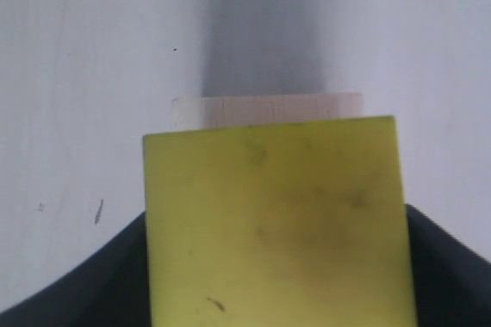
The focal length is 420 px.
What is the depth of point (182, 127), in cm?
17.2
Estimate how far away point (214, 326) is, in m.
0.10
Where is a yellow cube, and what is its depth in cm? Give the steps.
Position in the image: (276, 231)
Edges: (147, 242), (407, 228)
Span in pixels = √((407 - 147)² + (242 - 228)²) = 260 px
True span ≈ 6.1 cm
Distance = focal length · true span / span in pixels = 420 · 6.1 / 260 = 9.9 cm
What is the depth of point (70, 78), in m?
0.25
